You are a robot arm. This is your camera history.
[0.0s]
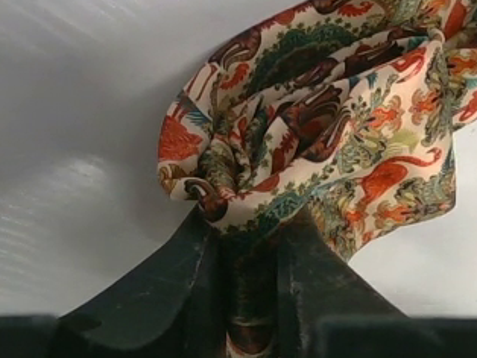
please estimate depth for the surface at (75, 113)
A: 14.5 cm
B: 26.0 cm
A
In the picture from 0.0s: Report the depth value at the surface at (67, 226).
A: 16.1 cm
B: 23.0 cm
A
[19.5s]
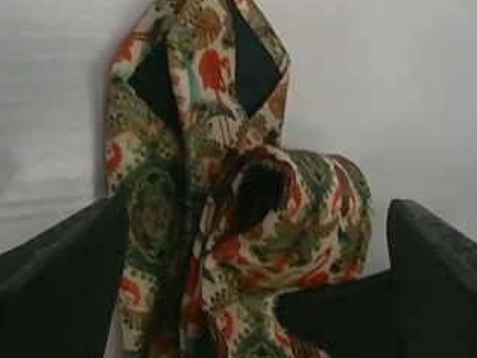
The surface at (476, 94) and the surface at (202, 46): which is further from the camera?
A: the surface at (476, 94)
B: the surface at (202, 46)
A
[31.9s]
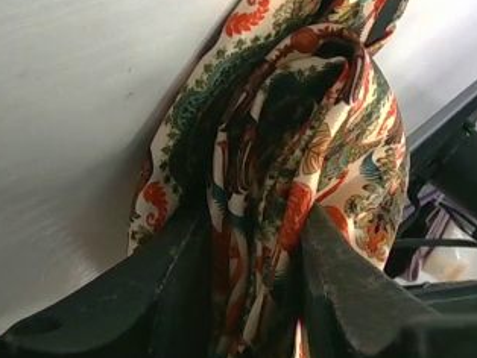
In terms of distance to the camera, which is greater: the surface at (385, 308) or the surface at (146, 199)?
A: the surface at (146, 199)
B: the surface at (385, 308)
A
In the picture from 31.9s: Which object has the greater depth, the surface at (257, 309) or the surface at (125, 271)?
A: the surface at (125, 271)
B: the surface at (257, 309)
B
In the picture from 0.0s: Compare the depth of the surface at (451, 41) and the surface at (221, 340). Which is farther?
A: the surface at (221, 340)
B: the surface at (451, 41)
B
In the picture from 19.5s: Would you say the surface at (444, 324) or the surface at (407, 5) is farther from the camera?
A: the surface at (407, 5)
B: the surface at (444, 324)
A
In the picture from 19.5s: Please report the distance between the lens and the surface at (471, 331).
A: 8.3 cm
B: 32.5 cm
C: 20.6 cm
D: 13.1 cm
A
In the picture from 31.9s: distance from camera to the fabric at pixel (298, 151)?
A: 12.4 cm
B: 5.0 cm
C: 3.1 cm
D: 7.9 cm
A
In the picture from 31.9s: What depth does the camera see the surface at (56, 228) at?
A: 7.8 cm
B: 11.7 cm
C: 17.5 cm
B
